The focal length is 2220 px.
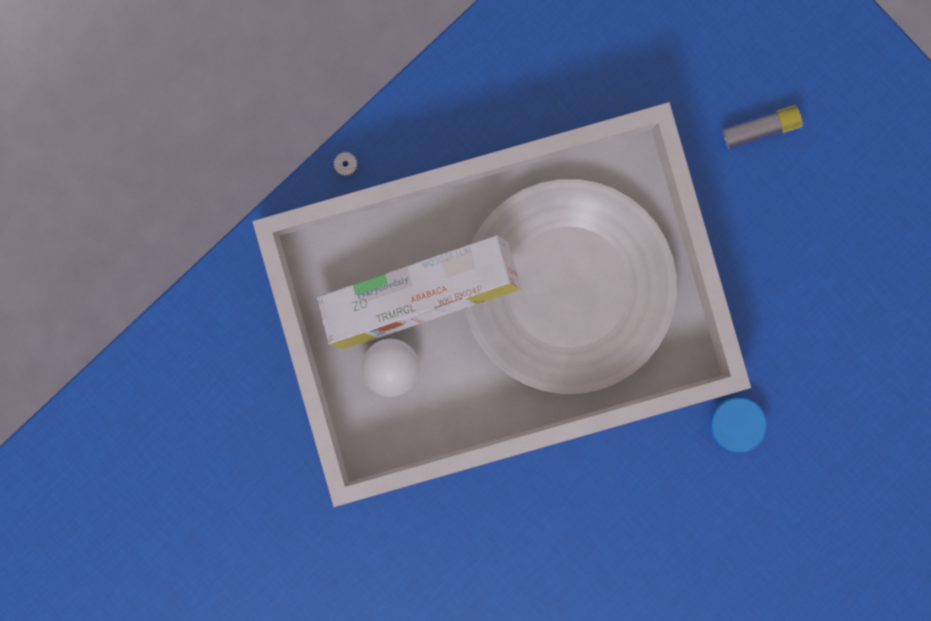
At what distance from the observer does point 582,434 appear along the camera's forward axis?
1941mm

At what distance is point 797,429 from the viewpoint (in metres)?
2.016

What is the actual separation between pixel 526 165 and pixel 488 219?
0.213ft

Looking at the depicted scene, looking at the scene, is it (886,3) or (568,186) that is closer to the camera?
(568,186)

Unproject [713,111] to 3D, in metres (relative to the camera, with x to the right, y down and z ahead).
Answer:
(0.226, -0.182, 2.019)

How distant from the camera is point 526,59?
79.50 inches

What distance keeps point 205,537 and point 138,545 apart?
0.061m

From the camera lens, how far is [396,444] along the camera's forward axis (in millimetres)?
2013

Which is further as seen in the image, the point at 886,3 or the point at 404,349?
the point at 886,3

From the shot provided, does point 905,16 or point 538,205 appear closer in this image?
point 538,205

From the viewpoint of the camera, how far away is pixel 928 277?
2017 mm

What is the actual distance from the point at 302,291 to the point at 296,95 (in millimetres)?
718

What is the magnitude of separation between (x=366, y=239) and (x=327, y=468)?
218 mm

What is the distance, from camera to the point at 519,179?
2015 mm

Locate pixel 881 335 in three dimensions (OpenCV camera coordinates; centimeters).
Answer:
(37.8, 2.3, 201.7)

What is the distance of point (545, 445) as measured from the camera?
1.941 metres

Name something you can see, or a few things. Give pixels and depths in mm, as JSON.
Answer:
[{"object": "plate", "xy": [576, 287], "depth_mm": 2010}, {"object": "cylinder", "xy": [738, 424], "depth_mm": 1994}]

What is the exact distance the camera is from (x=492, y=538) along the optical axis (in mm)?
2015
